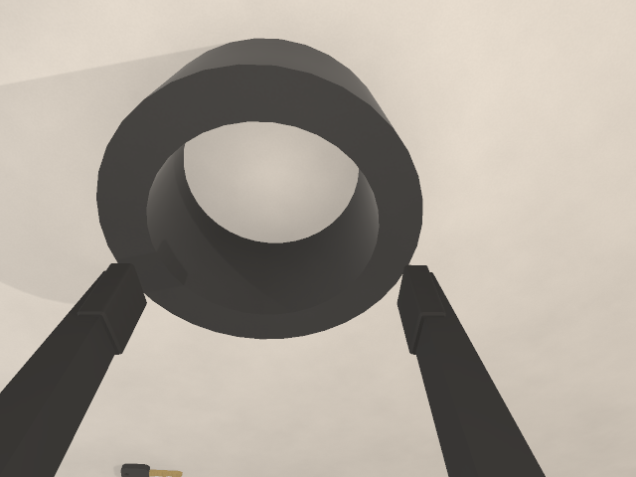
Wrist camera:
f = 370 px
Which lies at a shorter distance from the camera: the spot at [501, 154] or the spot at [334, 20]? spot at [334, 20]
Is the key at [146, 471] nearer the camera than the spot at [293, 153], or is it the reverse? spot at [293, 153]
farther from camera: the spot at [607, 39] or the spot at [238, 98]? spot at [607, 39]
